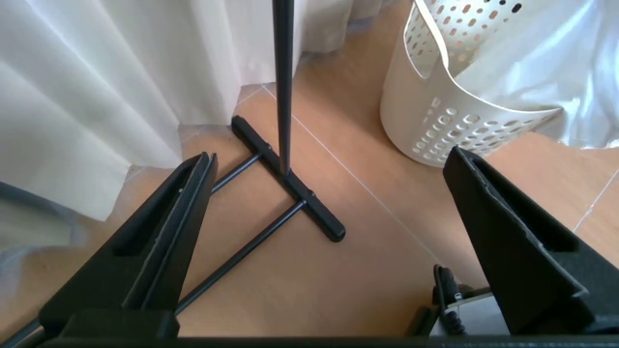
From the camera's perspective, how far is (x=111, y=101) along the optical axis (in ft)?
1.64

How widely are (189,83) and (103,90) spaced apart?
0.667 feet

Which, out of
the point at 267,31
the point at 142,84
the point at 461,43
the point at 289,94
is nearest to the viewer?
the point at 289,94

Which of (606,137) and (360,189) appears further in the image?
(360,189)

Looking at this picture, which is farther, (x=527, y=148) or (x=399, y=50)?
(x=527, y=148)

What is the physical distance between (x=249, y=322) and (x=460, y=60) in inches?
34.18

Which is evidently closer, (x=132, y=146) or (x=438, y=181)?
(x=132, y=146)

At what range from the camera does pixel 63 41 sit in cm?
38.1

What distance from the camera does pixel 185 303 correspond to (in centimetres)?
66.8

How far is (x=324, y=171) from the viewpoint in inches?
32.09

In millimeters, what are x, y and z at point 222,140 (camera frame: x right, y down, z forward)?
(-219, -87, 833)

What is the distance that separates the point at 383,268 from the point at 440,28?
62.1 cm

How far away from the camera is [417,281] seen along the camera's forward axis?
2.377 feet

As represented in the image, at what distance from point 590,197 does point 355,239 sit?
646mm

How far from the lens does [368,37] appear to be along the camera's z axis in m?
1.00

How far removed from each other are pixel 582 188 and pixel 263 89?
90.6 centimetres

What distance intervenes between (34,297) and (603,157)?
1.45 metres

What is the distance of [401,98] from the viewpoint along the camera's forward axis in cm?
67.5

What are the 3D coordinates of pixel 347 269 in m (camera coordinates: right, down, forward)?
(0.095, 0.220, 0.727)

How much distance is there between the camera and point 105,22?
48.2 centimetres

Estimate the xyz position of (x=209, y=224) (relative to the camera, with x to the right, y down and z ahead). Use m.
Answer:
(-0.228, 0.121, 0.747)

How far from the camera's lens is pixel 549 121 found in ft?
1.87

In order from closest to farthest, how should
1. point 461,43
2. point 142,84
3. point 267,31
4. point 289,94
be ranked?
point 289,94
point 142,84
point 267,31
point 461,43
